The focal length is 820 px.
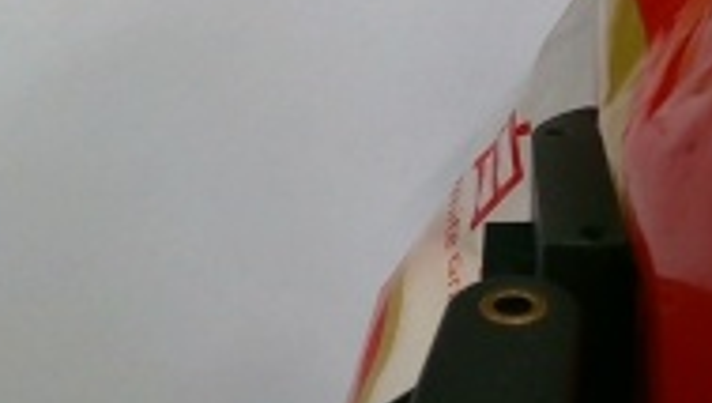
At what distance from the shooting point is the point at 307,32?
1.181 ft

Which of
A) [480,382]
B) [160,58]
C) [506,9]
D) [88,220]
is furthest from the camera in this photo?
[506,9]

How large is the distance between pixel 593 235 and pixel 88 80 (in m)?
0.285

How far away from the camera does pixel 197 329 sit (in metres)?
0.290

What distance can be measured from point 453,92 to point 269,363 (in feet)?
0.459

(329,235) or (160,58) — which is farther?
(160,58)

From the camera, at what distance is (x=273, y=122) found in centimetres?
33.5

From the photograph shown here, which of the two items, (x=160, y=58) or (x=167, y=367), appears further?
(x=160, y=58)

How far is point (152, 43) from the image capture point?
34.9 centimetres

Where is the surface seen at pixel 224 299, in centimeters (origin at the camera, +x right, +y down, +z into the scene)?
(-4.3, 3.3, 29.6)

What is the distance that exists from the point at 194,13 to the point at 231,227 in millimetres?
104

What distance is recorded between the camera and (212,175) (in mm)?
321

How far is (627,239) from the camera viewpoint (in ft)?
0.270

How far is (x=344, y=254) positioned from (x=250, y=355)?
1.95 inches

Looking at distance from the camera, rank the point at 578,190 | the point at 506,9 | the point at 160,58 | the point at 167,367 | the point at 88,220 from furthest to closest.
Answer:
the point at 506,9
the point at 160,58
the point at 88,220
the point at 167,367
the point at 578,190

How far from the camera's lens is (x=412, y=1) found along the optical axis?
0.377 meters

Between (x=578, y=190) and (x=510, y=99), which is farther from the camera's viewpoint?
(x=510, y=99)

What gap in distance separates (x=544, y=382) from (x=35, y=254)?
263mm

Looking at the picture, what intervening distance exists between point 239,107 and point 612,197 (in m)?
0.260

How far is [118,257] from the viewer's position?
0.300 metres

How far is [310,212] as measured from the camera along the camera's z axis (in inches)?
12.43

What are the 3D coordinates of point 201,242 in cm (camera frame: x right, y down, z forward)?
(-5.3, 1.4, 30.6)

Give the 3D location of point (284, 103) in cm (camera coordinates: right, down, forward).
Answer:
(-2.7, -4.0, 34.0)
